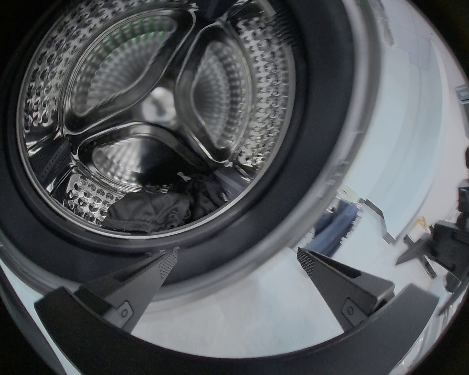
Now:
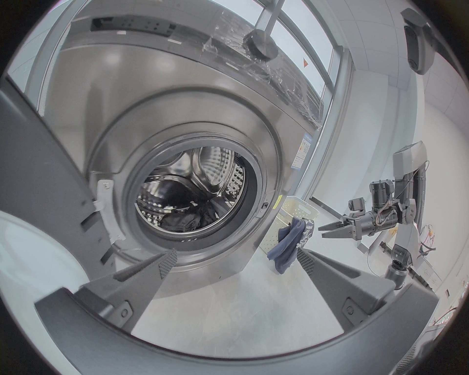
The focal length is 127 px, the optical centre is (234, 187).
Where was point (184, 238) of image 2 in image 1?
[149, 249]
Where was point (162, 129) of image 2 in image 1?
out of view
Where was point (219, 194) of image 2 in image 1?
[229, 163]
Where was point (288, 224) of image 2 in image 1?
[331, 210]
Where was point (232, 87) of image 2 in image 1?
out of view
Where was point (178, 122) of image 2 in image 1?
out of view
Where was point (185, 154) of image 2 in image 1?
[166, 88]
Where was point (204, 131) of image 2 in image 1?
out of view
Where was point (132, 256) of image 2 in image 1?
out of view
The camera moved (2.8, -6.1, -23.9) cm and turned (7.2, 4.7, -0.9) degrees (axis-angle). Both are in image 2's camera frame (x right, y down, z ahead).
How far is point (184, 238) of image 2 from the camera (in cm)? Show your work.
Match in image 1: (149, 249)
Lens distortion: too large to triangulate
Depth ≈ 35.2 cm
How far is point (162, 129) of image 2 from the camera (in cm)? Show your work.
Match in image 1: out of view, so can't triangulate
Depth ≈ 15.5 cm
